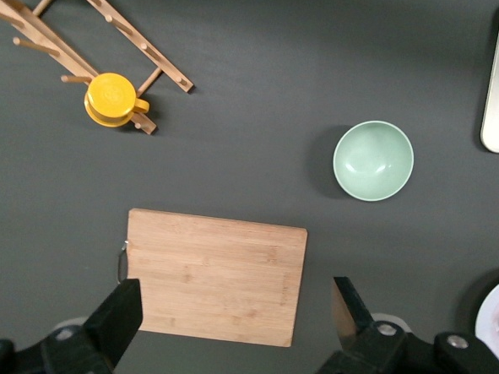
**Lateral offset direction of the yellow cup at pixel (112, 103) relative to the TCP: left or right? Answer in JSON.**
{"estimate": "left"}

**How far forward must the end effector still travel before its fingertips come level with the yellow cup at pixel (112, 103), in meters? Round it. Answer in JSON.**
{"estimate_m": 0.33}

